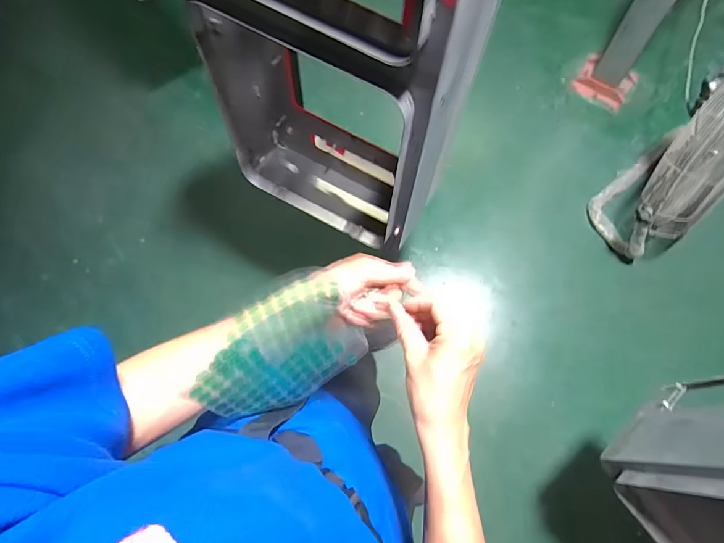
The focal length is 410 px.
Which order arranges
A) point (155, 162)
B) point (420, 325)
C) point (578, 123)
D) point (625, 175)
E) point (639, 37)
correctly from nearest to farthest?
1. point (420, 325)
2. point (639, 37)
3. point (625, 175)
4. point (578, 123)
5. point (155, 162)

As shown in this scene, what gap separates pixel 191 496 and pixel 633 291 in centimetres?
142.5

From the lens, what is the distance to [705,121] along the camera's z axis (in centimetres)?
92.9

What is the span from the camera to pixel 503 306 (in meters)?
1.294

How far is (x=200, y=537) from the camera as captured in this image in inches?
7.96

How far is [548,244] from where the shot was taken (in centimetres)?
143.1

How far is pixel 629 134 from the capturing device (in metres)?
1.405

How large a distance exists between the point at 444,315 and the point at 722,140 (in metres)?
0.925

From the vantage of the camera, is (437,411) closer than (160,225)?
Yes

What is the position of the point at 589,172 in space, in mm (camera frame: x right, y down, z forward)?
(839, -365, 1407)

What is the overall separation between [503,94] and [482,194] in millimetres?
400

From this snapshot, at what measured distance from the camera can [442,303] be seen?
1340mm

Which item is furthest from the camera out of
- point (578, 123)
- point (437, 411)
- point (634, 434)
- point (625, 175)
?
point (578, 123)

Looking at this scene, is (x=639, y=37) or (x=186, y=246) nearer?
(x=639, y=37)

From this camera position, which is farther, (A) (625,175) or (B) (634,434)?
(A) (625,175)

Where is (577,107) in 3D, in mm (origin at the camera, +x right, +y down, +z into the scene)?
(808, -615, 1433)

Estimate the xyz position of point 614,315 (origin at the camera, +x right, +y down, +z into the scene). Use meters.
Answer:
(0.836, 0.146, 1.253)

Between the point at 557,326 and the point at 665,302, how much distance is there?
0.388 metres

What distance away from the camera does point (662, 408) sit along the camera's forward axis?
25.86 inches

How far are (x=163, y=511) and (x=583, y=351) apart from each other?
4.224 ft

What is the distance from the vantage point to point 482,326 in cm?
129.2

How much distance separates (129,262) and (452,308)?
1.107m

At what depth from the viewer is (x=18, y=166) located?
157.7 centimetres
